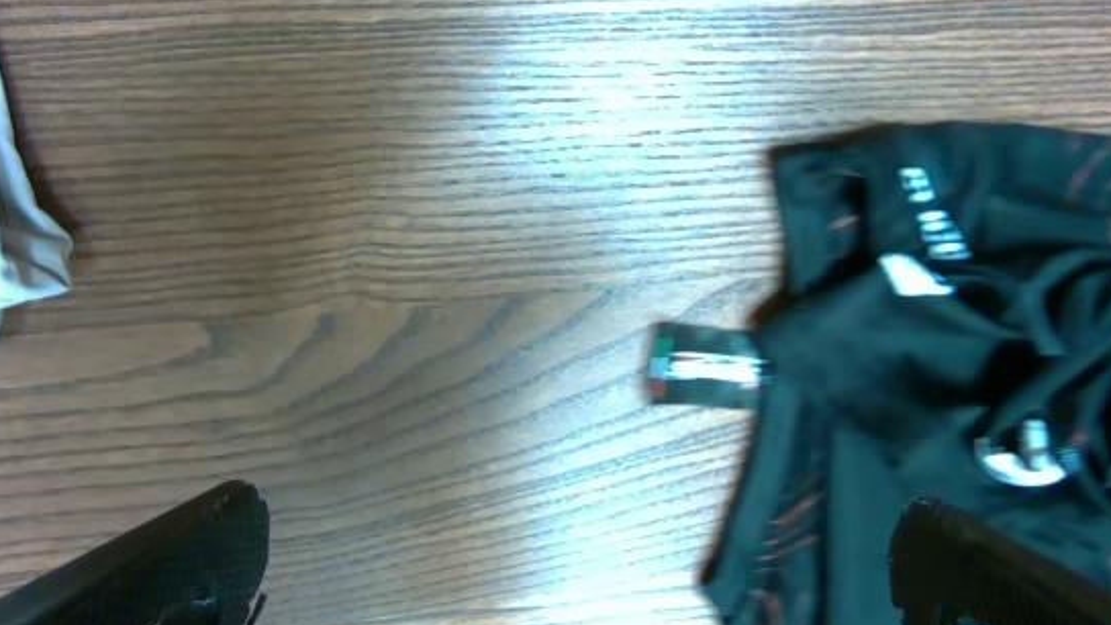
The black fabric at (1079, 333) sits 25 cm from the camera.
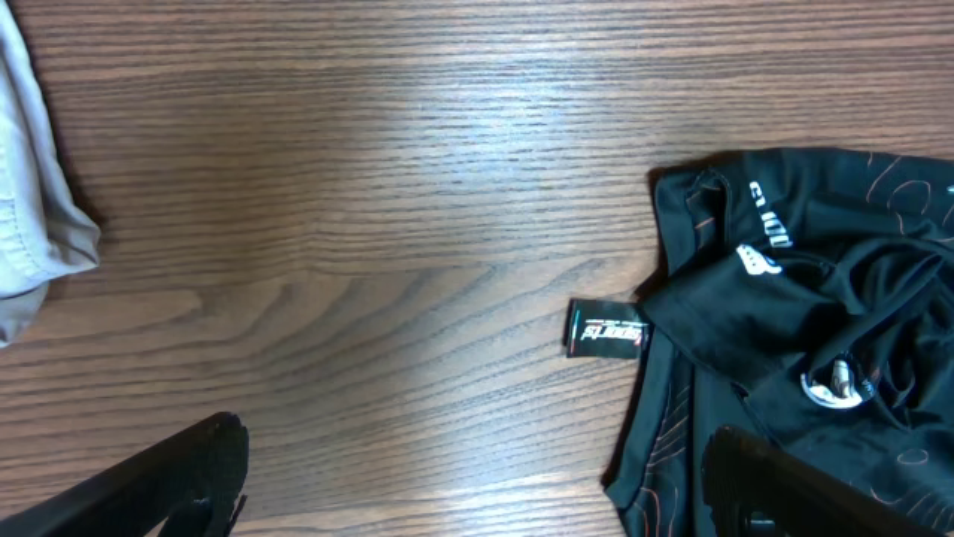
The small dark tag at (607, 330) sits 25 cm from the camera.
